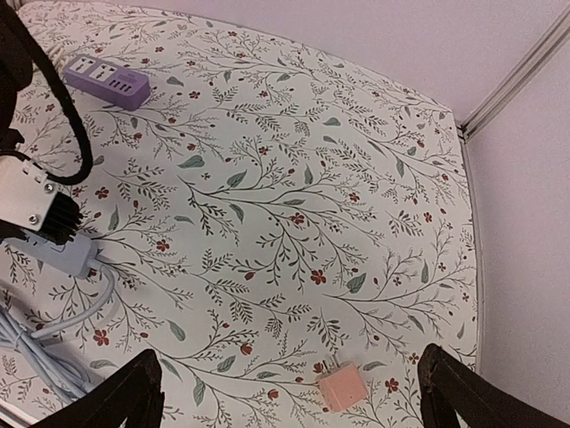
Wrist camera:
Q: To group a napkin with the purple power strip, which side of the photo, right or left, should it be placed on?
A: Left
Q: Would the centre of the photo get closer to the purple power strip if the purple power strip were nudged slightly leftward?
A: No
